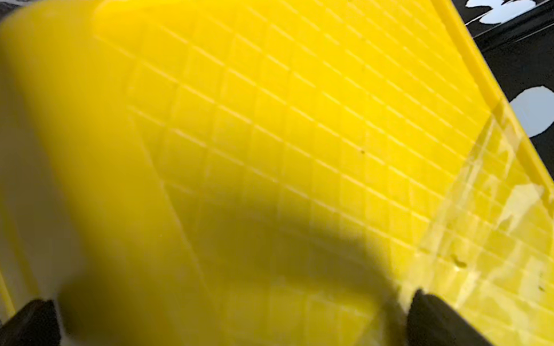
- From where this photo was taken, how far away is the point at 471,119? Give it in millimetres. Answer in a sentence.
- Looking through the camera, the point at 471,119 is about 167 millimeters away.
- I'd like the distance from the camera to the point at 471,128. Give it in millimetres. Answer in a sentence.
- The distance between the lens and the point at 471,128 is 164 millimeters.
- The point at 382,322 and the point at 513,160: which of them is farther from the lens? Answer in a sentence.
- Of the point at 382,322 and the point at 513,160, the one farther from the camera is the point at 513,160.
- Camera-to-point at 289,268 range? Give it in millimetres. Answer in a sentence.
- In camera coordinates, the point at 289,268 has a depth of 92 millimeters.
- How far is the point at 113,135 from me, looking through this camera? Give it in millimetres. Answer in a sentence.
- Along the camera's viewing axis, the point at 113,135 is 68 millimeters out.
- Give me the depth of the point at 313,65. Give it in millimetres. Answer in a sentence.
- The point at 313,65 is at a depth of 114 millimeters.
